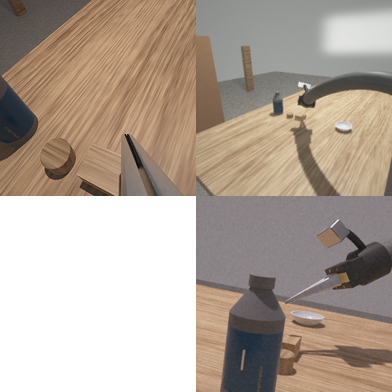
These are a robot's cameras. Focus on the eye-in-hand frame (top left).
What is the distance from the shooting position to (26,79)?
13.50 inches

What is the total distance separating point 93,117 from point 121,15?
342mm

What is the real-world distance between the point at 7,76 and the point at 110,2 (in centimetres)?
40.9

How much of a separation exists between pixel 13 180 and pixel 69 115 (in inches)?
4.67

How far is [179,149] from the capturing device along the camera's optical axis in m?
0.196

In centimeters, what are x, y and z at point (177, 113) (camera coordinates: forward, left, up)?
(22.7, -11.1, -2.2)

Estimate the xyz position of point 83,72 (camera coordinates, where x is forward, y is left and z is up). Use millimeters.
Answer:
(324, 32, 54)

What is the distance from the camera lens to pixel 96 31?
42.3cm

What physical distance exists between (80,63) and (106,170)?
0.238 meters

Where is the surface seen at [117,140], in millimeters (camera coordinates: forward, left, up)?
(216, -26, -59)

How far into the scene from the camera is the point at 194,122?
21.5 cm

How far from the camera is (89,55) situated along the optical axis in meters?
0.357

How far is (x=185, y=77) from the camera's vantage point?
26.6cm

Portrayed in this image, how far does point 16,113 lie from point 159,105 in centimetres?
20.6

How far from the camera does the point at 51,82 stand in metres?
0.320

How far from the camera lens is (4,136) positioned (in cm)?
21.1

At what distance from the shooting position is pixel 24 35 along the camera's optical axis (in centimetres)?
206.5
